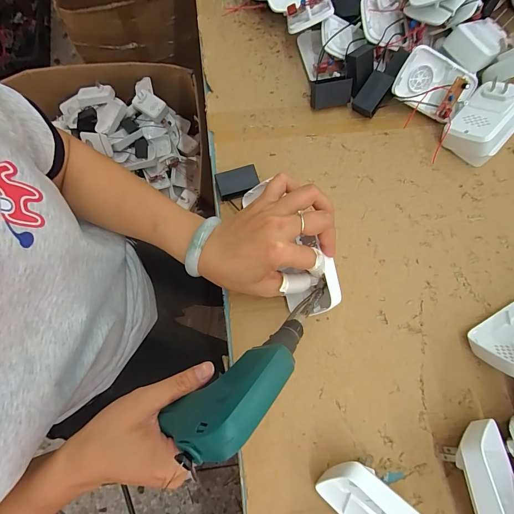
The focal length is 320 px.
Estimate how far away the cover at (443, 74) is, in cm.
38.7
